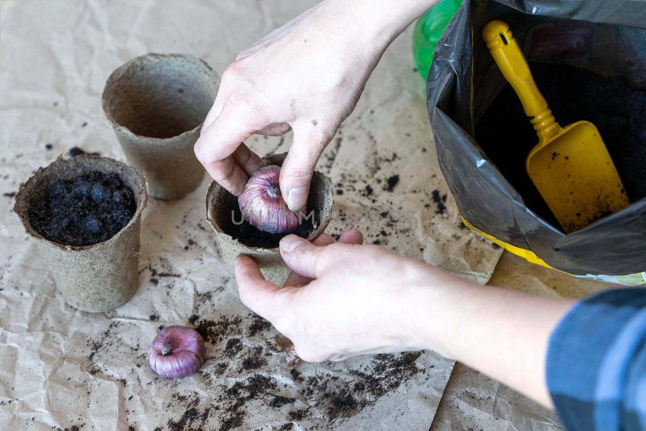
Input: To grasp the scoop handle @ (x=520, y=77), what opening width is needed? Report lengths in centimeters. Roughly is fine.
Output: 2
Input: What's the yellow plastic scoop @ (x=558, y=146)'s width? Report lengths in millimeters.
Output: 73
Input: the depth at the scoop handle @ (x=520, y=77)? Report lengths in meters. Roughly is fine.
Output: 0.69
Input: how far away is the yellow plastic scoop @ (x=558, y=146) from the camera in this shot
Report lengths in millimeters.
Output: 735
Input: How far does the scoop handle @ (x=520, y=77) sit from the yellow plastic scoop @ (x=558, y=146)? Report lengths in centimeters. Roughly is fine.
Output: 9
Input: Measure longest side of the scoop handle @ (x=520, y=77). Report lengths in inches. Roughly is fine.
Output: 4
